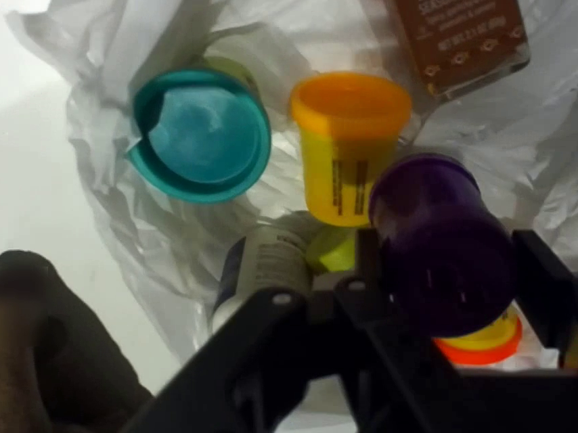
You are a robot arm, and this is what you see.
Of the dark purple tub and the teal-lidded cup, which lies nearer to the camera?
dark purple tub
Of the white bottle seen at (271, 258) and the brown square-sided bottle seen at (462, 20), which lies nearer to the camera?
brown square-sided bottle
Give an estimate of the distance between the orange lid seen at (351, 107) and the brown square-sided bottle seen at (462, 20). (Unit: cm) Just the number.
5.2
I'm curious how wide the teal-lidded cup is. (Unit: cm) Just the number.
4.6
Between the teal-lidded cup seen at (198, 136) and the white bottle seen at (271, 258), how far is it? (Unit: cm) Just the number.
7.0
